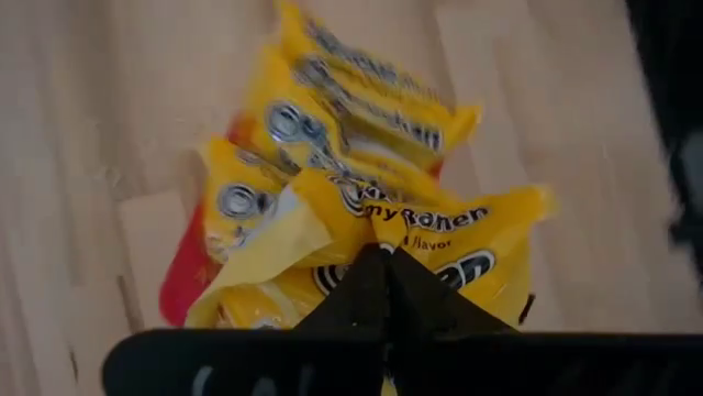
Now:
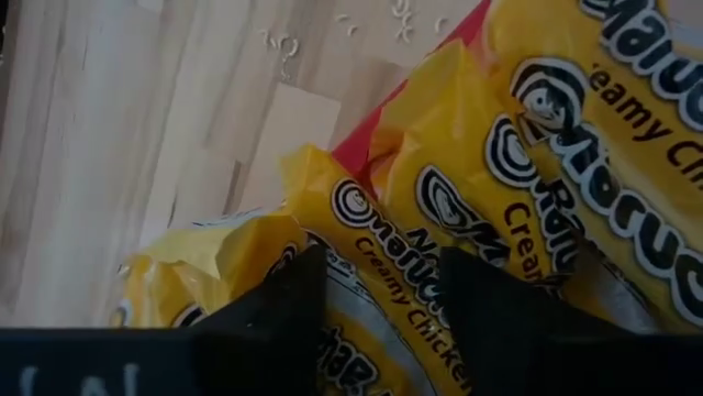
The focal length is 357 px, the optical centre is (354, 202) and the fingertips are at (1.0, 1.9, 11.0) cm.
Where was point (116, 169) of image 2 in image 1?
out of view
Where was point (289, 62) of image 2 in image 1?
[120, 184]
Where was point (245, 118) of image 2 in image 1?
[105, 240]
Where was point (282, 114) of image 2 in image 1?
[136, 220]
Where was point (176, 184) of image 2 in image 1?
[62, 330]
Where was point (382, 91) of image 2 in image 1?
[200, 167]
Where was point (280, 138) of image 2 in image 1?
[144, 236]
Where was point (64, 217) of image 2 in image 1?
out of view
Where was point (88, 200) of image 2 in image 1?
out of view
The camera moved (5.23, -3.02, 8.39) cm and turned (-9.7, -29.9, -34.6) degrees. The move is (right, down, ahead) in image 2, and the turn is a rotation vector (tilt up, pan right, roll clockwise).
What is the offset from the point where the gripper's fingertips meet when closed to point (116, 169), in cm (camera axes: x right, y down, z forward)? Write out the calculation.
Match in image 1: out of view, so can't triangulate
Depth ≈ 23.2 cm
Right of the camera = (x - centre x) * depth / focal length = (116 - 354) * 23.2 / 357 = -15.5 cm
Down from the camera = (y - centre y) * depth / focal length = (169 - 202) * 23.2 / 357 = -2.1 cm
From the fingertips = (right, down, depth) - fingertips = (-15.5, -2.1, 23.2) - (1.0, 1.9, 11.0) = (-16.5, -4.0, 12.2) cm
Between the fingers? no
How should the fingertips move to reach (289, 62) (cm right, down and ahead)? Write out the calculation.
Match in image 1: (120, 184)
Lens distortion: small
Without the rotation = (120, 184) rotated by (9.7, 29.9, 34.6) degrees = (380, 66)
Shift in x = 380 - 289 = 91 px
Pixels from centre = 380 - 354 = 26 px
Depth = (focal length * move right - pixels from centre * move ahead) / shift = (357 * 5.23 - 26 * 8.39) / 91 = (1867.11 - 218.14) / 91 = 1648.97 / 91 = 18.1 cm
Right of the camera = (x - centre x) * depth / focal length = (289 - 354) * 18.1 / 357 = -3.3 cm
Down from the camera = (y - centre y) * depth / focal length = (62 - 202) * 18.1 / 357 = -7.1 cm
From the fingertips = (right, down, depth) - fingertips = (-3.3, -7.1, 18.1) - (1.0, 1.9, 11.0) = (-4.3, -9.0, 7.1) cm
Between the fingers? no
